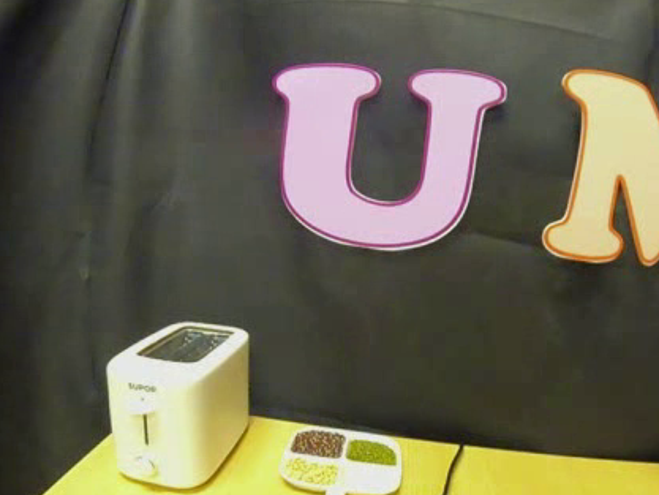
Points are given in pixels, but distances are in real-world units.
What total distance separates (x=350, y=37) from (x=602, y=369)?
64.4cm

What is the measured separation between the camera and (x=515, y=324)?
2.127 feet

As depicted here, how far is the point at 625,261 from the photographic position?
0.60 meters

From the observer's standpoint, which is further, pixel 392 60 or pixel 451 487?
pixel 392 60

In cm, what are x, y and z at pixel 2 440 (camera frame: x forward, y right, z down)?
(60.1, -51.1, 28.7)

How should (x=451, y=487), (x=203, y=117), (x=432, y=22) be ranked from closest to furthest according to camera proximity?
(x=451, y=487) → (x=432, y=22) → (x=203, y=117)

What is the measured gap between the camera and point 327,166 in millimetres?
694

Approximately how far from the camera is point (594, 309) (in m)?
0.62

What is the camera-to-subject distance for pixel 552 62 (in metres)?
0.60

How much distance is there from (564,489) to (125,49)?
100.6cm

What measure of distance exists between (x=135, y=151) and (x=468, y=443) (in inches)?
28.31

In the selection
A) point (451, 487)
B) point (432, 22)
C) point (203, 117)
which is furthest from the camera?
point (203, 117)

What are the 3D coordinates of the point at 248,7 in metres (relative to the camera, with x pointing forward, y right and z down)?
(0.698, -0.128, -0.435)

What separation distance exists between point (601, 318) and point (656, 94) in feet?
1.24

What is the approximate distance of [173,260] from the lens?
2.425ft

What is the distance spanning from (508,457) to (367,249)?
40.3 centimetres

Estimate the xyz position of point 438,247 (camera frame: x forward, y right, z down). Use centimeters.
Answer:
(66.3, 14.3, -0.3)

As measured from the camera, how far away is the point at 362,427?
0.71m

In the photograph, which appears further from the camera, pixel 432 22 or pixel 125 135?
pixel 125 135

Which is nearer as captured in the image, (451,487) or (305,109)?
(451,487)

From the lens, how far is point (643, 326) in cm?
60.7

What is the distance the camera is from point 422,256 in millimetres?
670

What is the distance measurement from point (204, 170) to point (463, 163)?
361 mm
